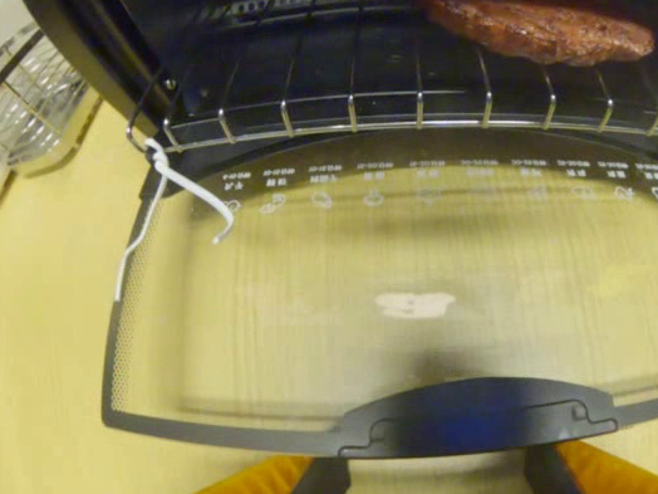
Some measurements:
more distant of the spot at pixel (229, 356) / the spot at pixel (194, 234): spot at pixel (194, 234)
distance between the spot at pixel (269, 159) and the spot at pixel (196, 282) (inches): 2.9
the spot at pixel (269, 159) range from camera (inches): 7.6
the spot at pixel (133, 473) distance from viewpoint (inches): 6.1
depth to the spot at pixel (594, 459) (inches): 3.7
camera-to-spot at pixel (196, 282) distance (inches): 6.9
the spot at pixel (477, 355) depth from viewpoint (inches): 5.5
